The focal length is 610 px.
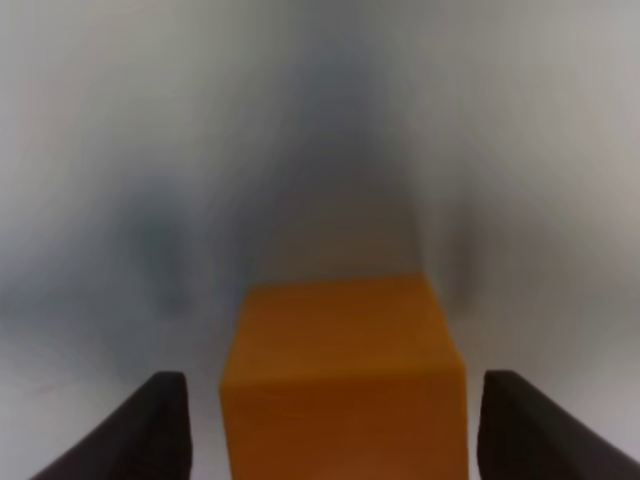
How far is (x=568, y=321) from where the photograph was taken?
0.504ft

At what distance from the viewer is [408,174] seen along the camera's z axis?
0.472 feet

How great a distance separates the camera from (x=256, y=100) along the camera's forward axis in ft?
0.461

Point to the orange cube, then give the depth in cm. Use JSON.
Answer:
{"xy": [345, 380], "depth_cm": 10.8}

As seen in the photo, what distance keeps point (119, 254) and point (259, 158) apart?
43mm

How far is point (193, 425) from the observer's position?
0.165 m

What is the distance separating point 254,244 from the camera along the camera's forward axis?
0.492ft

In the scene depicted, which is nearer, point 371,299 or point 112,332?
point 371,299

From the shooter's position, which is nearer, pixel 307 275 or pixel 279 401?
pixel 279 401

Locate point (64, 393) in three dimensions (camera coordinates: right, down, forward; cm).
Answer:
(-6.8, 4.2, 16.5)

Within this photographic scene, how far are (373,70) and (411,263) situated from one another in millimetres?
47

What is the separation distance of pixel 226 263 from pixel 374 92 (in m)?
0.055

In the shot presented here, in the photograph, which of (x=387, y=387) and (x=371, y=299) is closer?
(x=387, y=387)

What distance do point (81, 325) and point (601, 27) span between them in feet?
0.469

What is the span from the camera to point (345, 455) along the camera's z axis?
0.368 feet

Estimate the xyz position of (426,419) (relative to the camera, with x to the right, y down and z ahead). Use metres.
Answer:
(0.019, 0.033, 0.111)

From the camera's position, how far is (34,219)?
0.151 m

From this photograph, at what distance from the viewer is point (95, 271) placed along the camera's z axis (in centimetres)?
15.4
